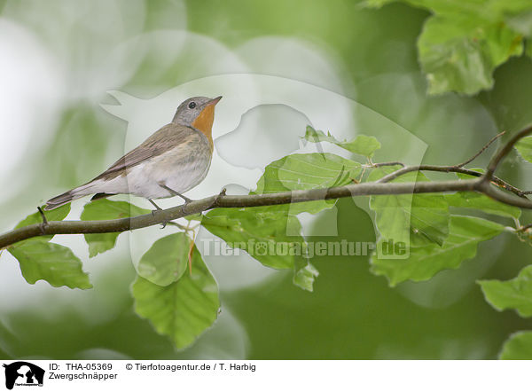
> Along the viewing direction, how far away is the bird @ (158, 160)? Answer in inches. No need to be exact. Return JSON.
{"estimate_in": 17}
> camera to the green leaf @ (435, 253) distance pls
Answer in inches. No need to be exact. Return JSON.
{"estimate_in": 15}
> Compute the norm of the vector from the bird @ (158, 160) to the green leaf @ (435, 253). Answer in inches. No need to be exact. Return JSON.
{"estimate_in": 7}
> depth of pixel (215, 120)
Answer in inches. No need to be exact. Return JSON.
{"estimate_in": 18}
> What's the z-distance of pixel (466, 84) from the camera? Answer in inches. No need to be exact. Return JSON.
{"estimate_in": 12}
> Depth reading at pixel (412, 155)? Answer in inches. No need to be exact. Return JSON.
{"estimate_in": 17}
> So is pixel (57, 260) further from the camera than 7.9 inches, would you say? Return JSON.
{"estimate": true}
